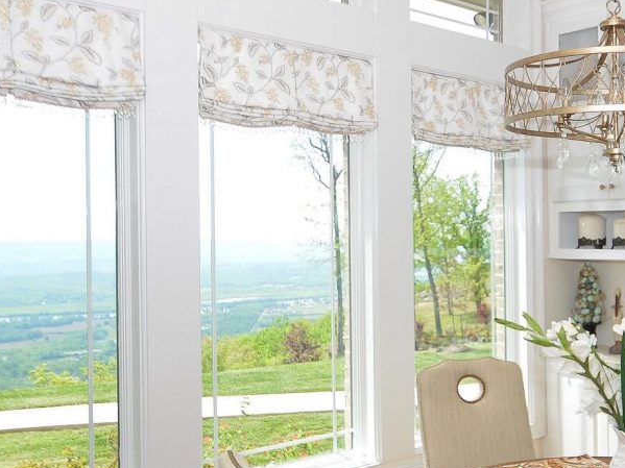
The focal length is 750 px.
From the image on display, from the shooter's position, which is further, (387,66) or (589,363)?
(387,66)

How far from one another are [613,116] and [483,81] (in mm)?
1933

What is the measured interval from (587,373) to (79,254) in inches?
67.5

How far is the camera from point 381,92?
3308 millimetres

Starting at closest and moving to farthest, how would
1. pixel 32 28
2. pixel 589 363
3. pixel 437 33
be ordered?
pixel 589 363 → pixel 32 28 → pixel 437 33

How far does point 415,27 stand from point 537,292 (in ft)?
5.03

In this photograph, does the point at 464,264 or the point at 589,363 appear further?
the point at 464,264

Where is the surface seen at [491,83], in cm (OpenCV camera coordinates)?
(90, -75, 379)

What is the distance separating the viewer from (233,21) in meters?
2.87

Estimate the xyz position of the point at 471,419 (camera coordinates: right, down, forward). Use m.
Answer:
(0.56, 0.66, 2.63)

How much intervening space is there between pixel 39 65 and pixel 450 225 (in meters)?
2.10

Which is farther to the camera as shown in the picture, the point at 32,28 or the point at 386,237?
the point at 386,237

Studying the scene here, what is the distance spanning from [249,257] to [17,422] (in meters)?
1.05

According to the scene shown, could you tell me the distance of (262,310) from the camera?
121 inches

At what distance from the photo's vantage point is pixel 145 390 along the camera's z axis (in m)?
2.62

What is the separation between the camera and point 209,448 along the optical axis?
2.89 metres

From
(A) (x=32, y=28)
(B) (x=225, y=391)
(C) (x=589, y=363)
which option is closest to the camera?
(C) (x=589, y=363)

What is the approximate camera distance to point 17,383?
2.48 m

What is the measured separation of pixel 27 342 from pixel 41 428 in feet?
0.98

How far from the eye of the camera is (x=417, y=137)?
347 centimetres

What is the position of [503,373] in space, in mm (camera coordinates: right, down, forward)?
(701, 513, 2734)

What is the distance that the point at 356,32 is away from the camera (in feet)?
10.6

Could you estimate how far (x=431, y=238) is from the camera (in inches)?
144
